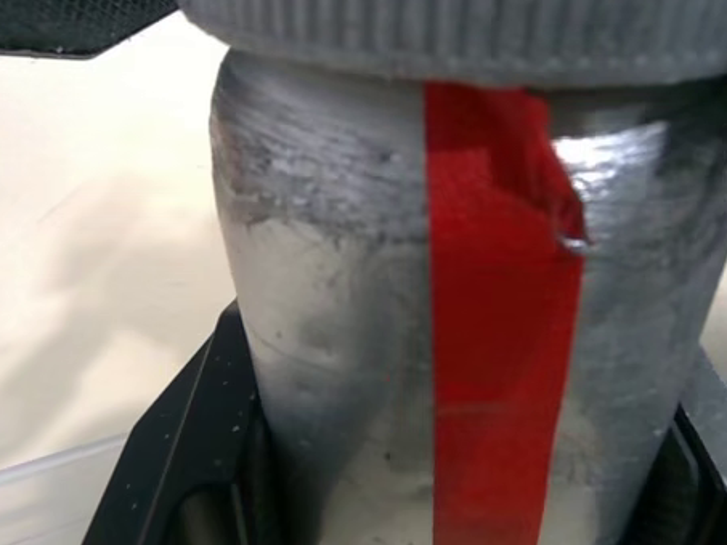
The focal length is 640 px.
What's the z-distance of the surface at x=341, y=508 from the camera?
0.064 meters
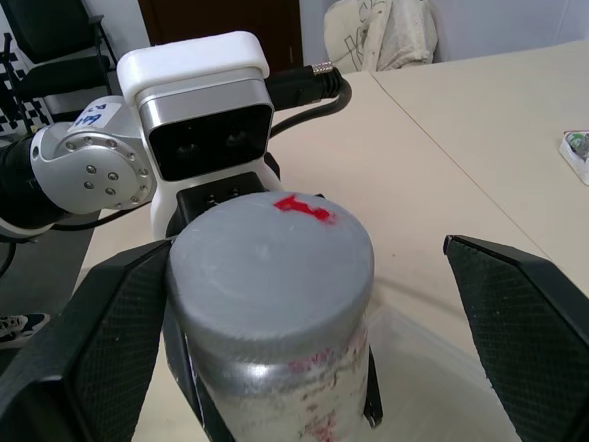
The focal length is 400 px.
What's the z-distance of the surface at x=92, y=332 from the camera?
0.058 meters
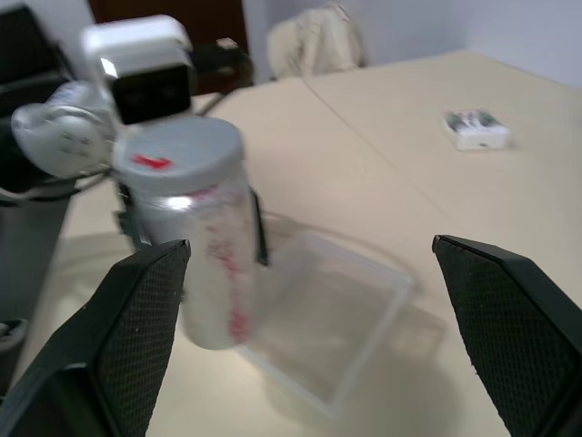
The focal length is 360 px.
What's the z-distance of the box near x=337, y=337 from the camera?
0.274 meters
